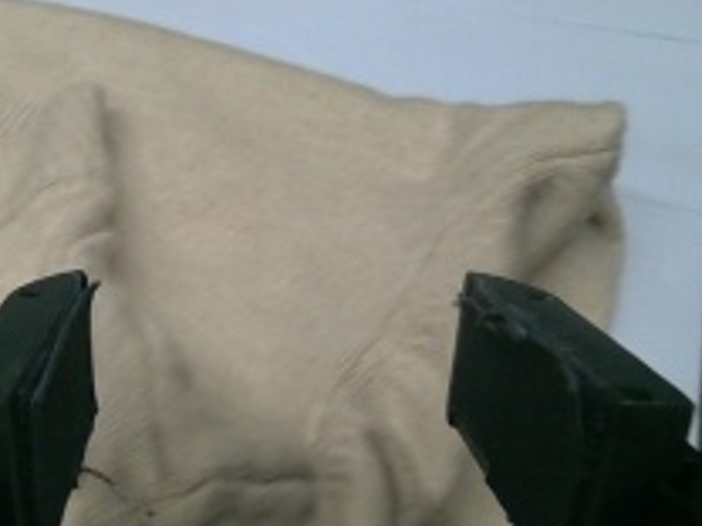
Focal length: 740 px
Q: How far does the camera sit from pixel (288, 419)?
A: 17.0 cm
Q: depth from camera for pixel (440, 190)
A: 22.1 cm
Q: How far away does pixel (362, 48) sit from the point where this was shot?
A: 31.2 cm
Q: Range to pixel (514, 18)?
A: 33.0 cm
Q: How far back from the lens is pixel (82, 244)?
A: 18.6 cm
Q: Has pixel (156, 413) got more than 30 cm of space between it and the camera?
A: No
Q: What's the distance to pixel (339, 129) from the camera position?
A: 24.0 cm
Q: How far is pixel (514, 18) to pixel (440, 190)?
A: 14.3 cm
